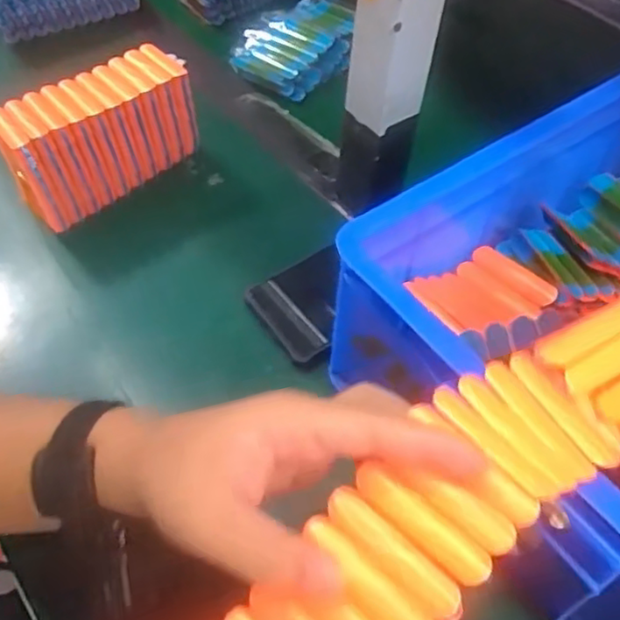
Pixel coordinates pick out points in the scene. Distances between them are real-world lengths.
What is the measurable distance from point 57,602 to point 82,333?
0.654 ft

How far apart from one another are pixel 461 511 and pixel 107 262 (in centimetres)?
37.9

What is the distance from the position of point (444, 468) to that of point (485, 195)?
0.207 metres

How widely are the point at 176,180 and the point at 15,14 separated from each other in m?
0.289

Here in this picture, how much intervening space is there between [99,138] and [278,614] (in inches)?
15.72

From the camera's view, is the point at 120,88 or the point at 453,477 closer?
the point at 453,477

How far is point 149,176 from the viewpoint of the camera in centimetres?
58.9

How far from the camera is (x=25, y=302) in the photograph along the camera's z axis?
528 millimetres

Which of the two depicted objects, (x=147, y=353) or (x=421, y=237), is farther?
(x=147, y=353)

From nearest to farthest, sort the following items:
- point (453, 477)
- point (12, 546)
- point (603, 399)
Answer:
point (453, 477)
point (603, 399)
point (12, 546)

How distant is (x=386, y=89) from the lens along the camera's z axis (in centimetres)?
45.1

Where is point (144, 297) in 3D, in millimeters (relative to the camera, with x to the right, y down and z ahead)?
(-133, -10, 524)

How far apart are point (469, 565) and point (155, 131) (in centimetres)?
44.1

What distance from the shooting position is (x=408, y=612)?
257mm

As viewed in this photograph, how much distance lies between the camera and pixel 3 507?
340 millimetres

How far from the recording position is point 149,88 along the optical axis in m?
0.526

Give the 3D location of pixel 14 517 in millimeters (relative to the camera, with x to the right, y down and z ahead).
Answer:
(-157, 110, 347)

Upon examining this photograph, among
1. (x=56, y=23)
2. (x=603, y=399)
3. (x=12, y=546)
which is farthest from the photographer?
(x=56, y=23)

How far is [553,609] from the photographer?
378 mm

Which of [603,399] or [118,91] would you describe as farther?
[118,91]

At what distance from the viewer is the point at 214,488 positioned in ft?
0.868

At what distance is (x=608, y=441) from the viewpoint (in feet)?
0.980

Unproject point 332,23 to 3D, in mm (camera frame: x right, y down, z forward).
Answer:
(24, -315, 713)
